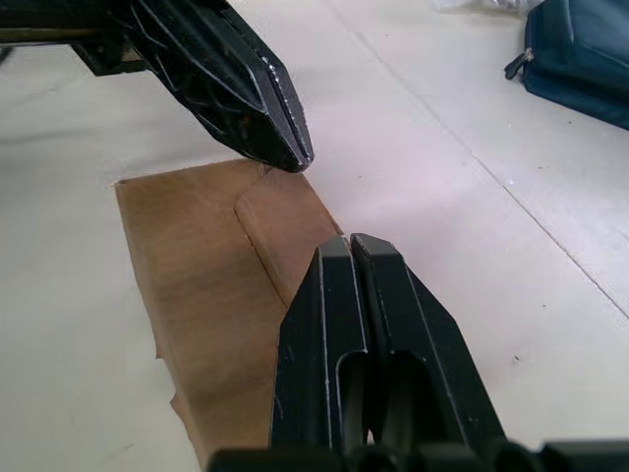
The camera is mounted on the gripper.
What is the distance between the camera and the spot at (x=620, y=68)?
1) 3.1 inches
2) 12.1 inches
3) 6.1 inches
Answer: 2
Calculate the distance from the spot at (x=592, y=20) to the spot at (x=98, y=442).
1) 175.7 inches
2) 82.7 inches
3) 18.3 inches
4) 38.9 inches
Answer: 3
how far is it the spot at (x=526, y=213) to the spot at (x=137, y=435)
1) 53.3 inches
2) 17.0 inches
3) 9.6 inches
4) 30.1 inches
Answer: 3
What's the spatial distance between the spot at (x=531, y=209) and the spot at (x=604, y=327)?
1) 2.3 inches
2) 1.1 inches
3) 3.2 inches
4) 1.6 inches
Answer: 3
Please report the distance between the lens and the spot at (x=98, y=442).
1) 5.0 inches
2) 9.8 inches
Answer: 1
